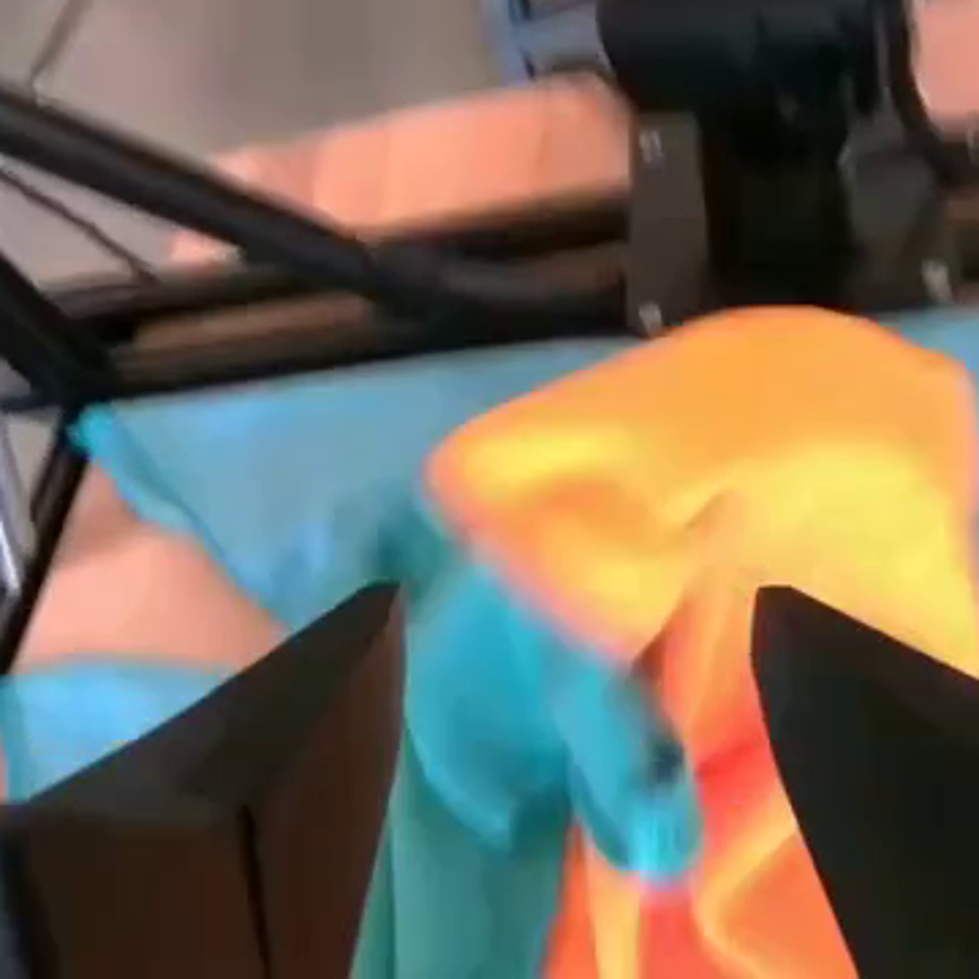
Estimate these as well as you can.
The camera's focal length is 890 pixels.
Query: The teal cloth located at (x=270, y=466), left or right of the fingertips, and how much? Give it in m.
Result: left 0.120 m
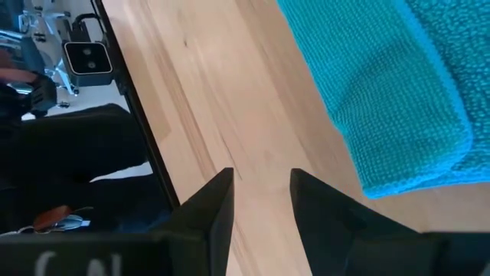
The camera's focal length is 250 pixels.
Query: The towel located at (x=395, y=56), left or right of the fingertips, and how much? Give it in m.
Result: right 0.055 m
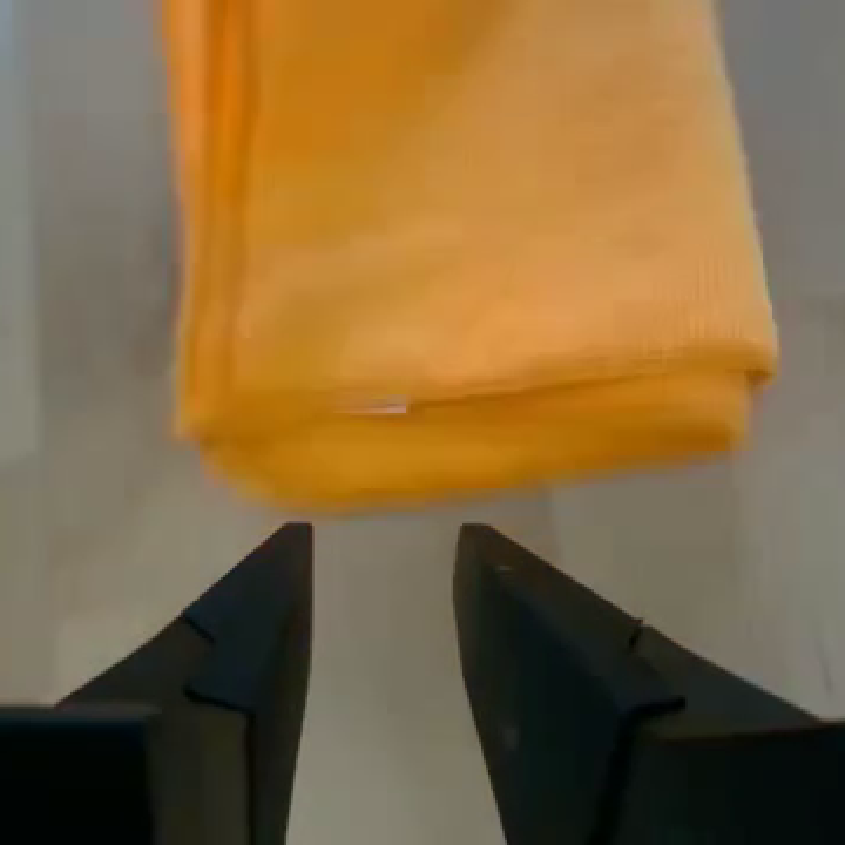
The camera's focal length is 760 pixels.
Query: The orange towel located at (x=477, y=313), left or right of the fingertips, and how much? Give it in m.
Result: right 0.030 m
